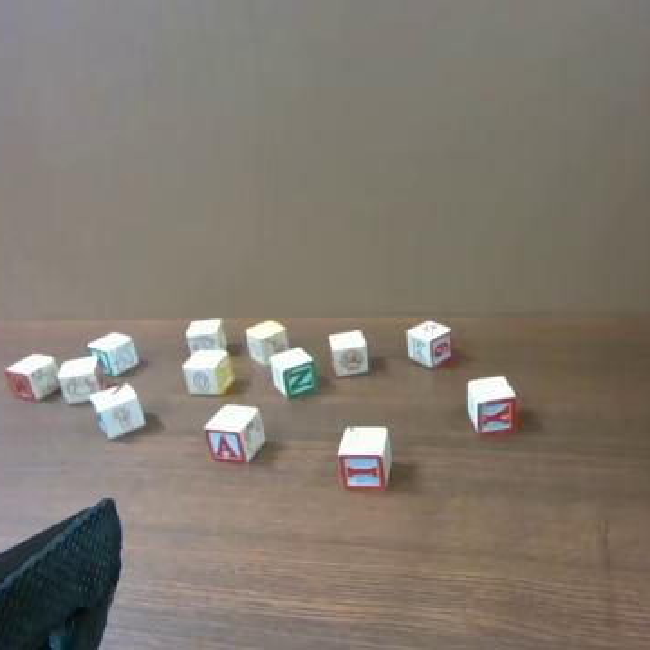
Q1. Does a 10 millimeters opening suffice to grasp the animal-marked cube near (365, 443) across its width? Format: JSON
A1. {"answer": false}

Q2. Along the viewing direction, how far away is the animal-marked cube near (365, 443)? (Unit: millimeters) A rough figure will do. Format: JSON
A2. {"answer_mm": 384}

